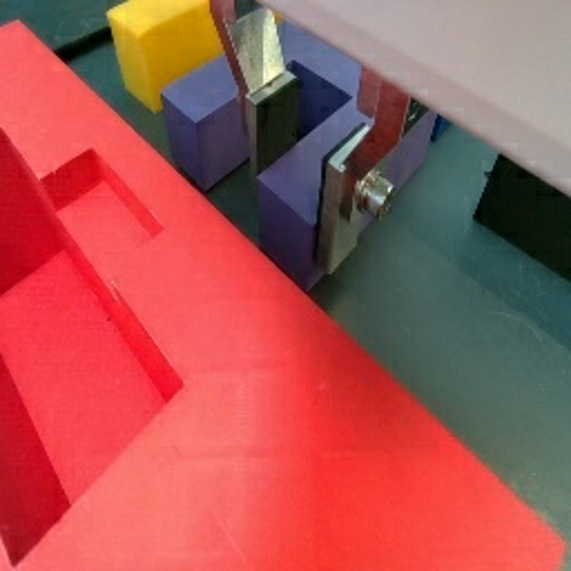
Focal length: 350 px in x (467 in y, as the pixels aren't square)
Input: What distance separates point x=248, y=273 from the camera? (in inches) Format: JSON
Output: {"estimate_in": 3.3}
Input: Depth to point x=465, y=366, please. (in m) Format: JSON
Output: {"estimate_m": 0.133}
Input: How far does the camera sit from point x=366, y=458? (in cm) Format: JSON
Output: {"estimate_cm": 6.3}
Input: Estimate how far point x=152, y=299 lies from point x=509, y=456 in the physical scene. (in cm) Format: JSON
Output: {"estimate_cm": 12.0}
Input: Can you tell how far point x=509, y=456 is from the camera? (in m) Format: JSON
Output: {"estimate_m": 0.116}
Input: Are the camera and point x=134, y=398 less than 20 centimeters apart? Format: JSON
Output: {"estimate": true}
